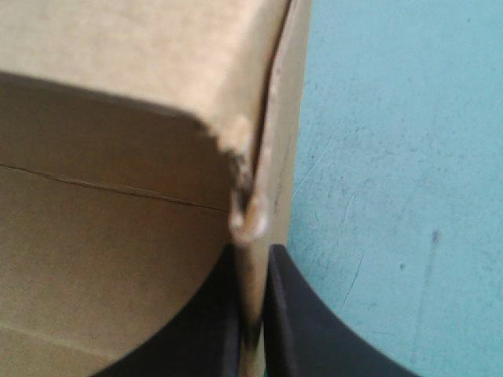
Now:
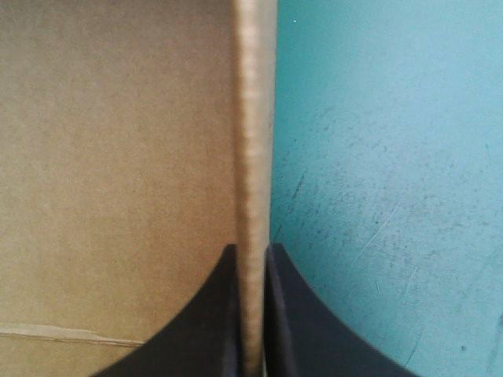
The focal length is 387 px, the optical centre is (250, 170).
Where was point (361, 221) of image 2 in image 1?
[298, 157]
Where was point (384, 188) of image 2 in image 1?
[318, 124]
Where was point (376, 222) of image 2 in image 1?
[312, 157]
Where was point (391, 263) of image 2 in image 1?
[329, 194]
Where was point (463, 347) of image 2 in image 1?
[401, 266]
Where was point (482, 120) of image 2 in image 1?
[403, 56]
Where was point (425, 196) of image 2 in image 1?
[357, 128]
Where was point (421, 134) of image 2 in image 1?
[350, 71]
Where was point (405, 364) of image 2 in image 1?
[349, 289]
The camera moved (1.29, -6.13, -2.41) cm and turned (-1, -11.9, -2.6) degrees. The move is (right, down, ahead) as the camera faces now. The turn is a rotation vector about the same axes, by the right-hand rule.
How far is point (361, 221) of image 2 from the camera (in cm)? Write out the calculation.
Same point in image 1: (298, 157)
Lens distortion: small
Corrected for the turn = (298, 157) rotated by (1, 11.9, 2.6) degrees = (384, 154)
Shift in y = 154 − 221 = -67 px
Pixels from centre = 154 − 170 = -16 px
Depth = (focal length × move down − pixels from centre × move ahead) ÷ shift = (387 × (-6.13) − (-16) × (-2.41)) ÷ (-67) = (-2372.31 − 38.56) ÷ (-67) = -2410.87 ÷ (-67) = 36.0 cm
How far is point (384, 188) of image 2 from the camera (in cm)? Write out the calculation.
Same point in image 1: (318, 124)
Lens distortion: small
Corrected for the turn = (318, 124) rotated by (1, 11.9, 2.6) degrees = (408, 119)
Shift in y = 119 − 188 = -69 px
Pixels from centre = 119 − 170 = -51 px
Depth = (focal length × move down − pixels from centre × move ahead) ÷ shift = (387 × (-6.13) − (-51) × (-2.41)) ÷ (-69) = (-2372.31 − 122.91) ÷ (-69) = -2495.22 ÷ (-69) = 36.2 cm
